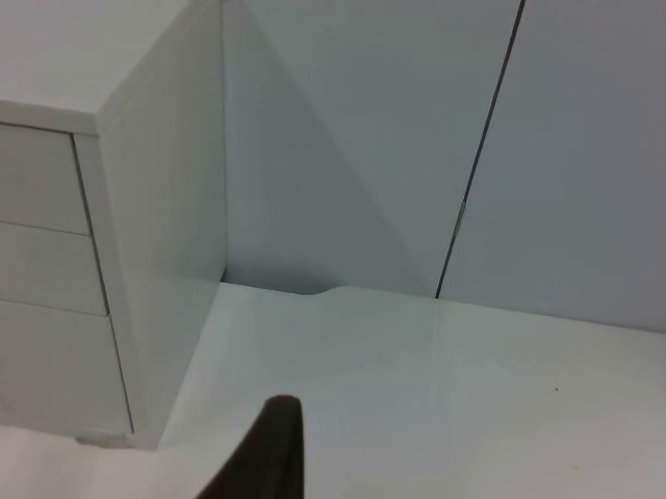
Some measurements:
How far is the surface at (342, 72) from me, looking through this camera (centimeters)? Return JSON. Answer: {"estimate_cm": 58.5}
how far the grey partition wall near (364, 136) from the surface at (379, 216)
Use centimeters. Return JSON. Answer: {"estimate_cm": 9.9}
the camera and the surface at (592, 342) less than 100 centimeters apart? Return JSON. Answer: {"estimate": true}
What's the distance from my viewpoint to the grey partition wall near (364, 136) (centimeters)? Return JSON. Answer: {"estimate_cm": 62.6}
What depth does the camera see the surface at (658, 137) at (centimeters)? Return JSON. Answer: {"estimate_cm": 59.4}
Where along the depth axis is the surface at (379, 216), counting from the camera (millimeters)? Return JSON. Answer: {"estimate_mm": 689}
